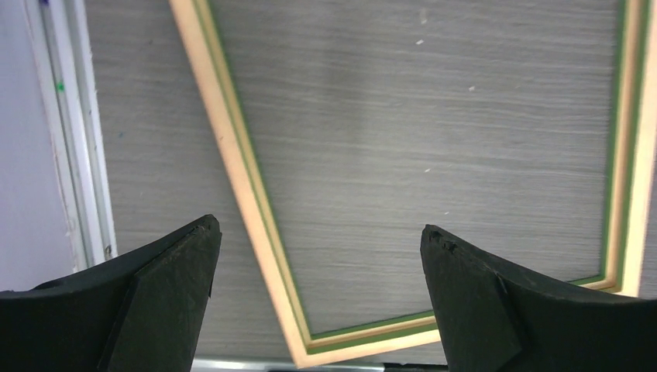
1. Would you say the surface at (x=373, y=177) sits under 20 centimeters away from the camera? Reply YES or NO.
NO.
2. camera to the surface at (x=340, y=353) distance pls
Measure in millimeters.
~329 millimeters.
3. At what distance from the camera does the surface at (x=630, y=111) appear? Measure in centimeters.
~26.7 centimeters.
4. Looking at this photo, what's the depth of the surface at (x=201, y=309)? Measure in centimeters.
~12.7 centimeters.
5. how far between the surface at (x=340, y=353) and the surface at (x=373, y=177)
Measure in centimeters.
~18.0 centimeters.
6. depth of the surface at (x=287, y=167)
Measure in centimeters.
~28.2 centimeters.
